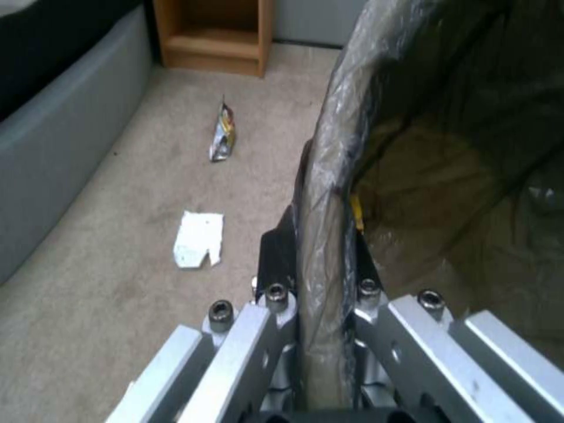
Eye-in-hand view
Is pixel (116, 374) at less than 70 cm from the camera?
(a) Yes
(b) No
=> (a)
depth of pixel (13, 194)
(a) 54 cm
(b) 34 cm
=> (a)
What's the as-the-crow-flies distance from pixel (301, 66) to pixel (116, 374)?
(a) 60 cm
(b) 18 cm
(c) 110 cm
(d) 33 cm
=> (c)
